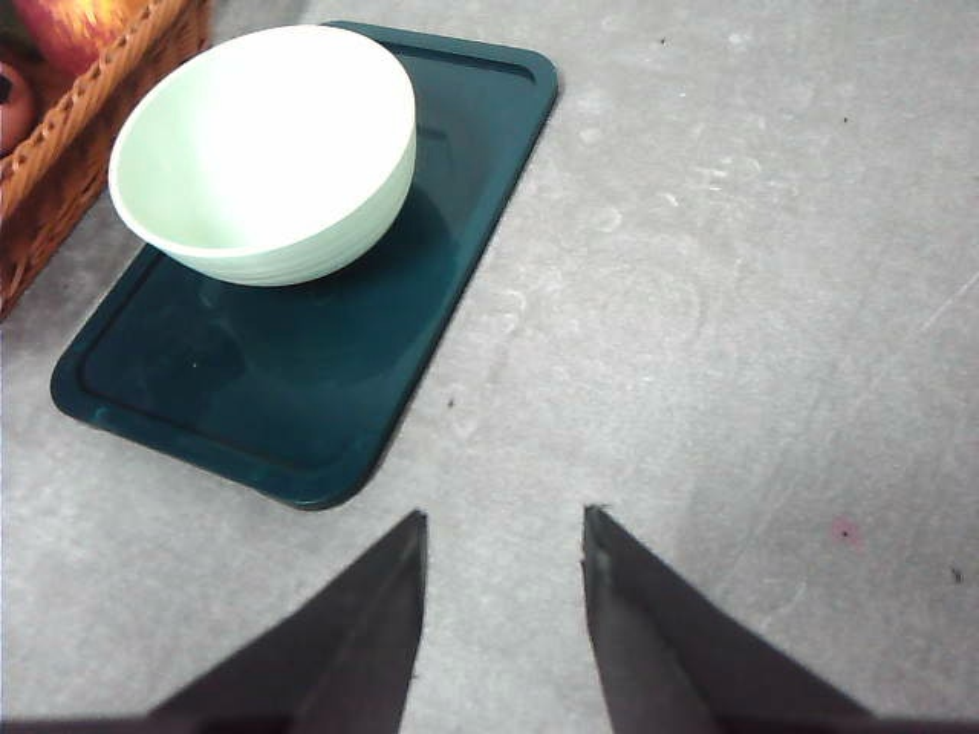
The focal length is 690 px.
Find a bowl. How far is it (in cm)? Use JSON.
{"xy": [263, 164], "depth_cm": 34.5}
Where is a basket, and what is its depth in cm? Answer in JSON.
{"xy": [52, 176], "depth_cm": 33.3}
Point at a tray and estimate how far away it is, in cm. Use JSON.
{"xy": [277, 389], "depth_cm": 30.1}
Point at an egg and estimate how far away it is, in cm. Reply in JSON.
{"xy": [19, 110], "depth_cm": 39.0}
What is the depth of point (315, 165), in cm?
34.7
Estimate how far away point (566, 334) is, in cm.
30.2
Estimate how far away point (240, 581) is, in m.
0.269
